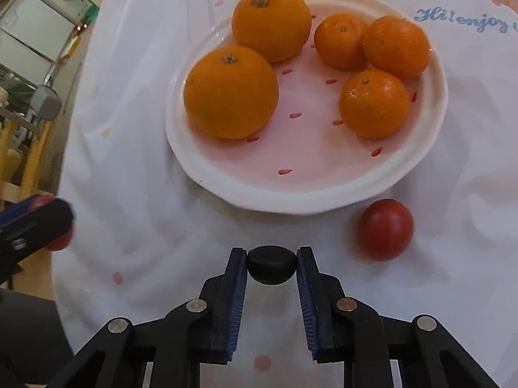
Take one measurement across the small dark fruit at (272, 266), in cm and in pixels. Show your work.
Real size ≈ 1.9 cm
Endpoints: (272, 245), (272, 285)
Size in pixels = 285 − 245 = 40 px
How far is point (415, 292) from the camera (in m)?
0.122
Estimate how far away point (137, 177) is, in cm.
18.6
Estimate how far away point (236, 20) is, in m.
0.168
